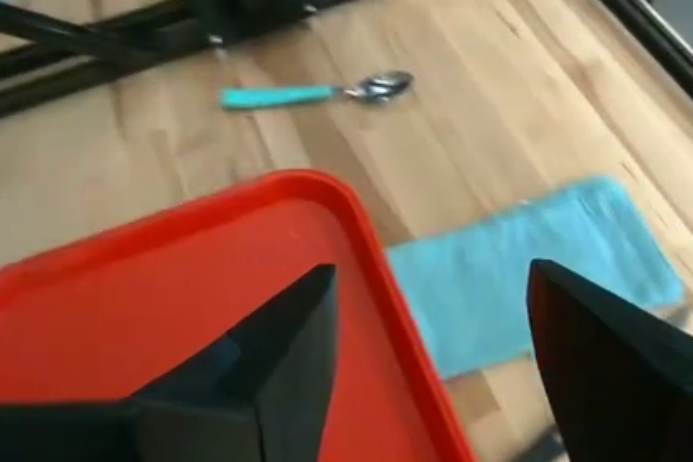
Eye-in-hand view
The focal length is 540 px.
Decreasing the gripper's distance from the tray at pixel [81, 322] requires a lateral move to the left.
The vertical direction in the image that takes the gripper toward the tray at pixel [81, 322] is down.
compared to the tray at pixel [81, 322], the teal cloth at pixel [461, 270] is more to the right in this shot.
